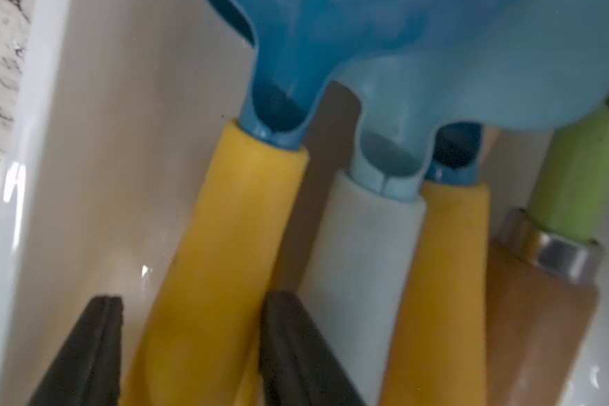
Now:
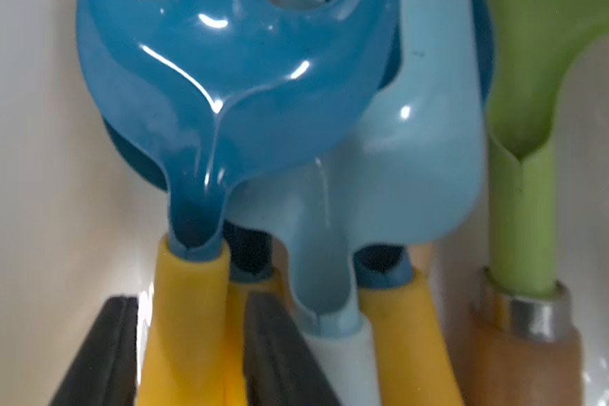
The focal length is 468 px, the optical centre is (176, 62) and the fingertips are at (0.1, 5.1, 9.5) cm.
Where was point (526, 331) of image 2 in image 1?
[556, 268]
